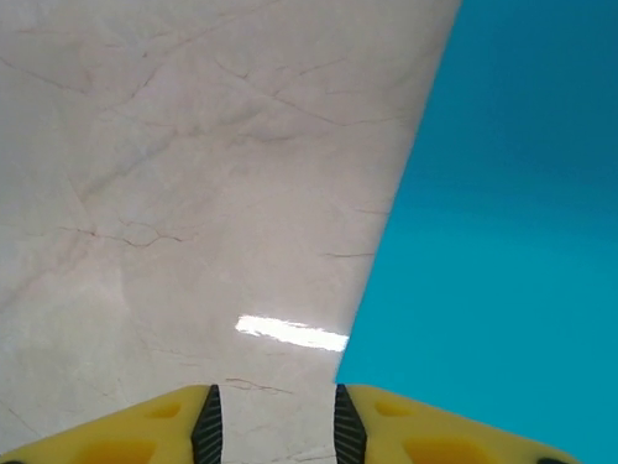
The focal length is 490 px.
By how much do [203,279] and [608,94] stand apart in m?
0.162

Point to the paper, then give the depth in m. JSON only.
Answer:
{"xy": [535, 199], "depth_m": 0.163}

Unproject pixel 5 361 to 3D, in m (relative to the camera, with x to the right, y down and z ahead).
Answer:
(-0.177, 0.076, 0.270)

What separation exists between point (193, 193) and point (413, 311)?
10.2cm

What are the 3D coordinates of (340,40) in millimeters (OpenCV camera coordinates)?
(11, -69, 175)

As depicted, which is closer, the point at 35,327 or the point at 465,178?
the point at 465,178

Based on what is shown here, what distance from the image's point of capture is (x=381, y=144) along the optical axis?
177 millimetres

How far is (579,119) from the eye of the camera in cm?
15.6

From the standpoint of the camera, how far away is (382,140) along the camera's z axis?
0.176m

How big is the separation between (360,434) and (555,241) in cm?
12.0

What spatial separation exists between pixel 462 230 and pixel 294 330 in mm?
78

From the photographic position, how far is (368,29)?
6.76 inches

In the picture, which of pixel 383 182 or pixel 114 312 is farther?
pixel 114 312

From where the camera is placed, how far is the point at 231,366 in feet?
0.707

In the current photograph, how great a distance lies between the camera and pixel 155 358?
0.230 metres

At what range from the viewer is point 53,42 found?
0.220 meters

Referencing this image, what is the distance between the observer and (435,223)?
0.574 ft

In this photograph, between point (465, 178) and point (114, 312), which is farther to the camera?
point (114, 312)
